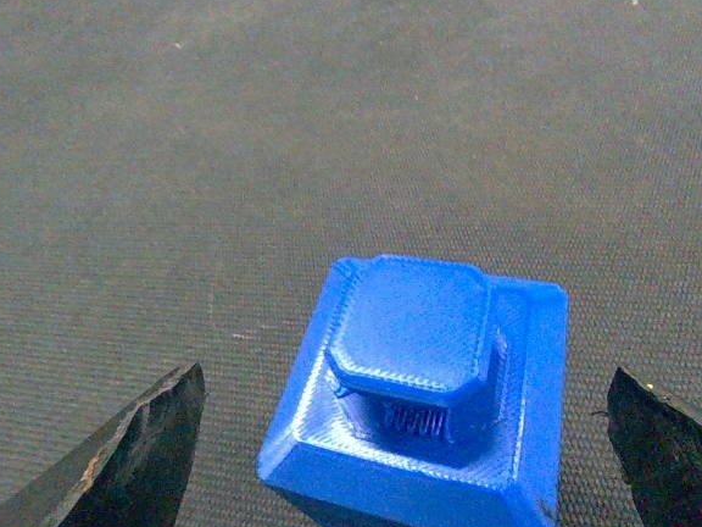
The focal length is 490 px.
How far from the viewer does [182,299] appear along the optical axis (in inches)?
7.71

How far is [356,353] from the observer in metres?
0.073

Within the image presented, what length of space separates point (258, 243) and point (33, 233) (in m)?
0.118

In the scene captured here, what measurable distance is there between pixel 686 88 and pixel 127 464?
26.9 cm

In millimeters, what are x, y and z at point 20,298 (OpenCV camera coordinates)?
(-141, 15, 213)

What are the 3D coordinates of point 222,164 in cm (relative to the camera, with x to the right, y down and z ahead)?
(-6.4, -4.9, 24.9)

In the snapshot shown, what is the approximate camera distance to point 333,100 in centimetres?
27.0

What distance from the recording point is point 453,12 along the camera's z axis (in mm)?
314

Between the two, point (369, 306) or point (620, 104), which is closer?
point (369, 306)

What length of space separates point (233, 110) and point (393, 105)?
9.1 centimetres

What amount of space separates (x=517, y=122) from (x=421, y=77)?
0.066 meters

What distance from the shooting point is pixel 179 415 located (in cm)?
9.3

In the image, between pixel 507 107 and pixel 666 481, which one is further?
pixel 507 107

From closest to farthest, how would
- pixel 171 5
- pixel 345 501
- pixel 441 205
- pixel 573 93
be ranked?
pixel 345 501
pixel 441 205
pixel 573 93
pixel 171 5

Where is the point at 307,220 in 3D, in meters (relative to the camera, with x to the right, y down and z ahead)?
(-0.018, -0.018, 0.212)

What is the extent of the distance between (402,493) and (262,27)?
343 mm

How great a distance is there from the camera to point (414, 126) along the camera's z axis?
0.796ft

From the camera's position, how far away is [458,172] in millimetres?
215

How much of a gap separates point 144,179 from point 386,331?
216mm

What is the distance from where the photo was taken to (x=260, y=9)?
14.43 inches

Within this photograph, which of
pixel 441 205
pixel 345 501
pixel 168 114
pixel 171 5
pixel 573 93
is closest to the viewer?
pixel 345 501

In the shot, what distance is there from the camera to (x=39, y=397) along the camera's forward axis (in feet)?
0.586

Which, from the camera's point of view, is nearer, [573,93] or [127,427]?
[127,427]
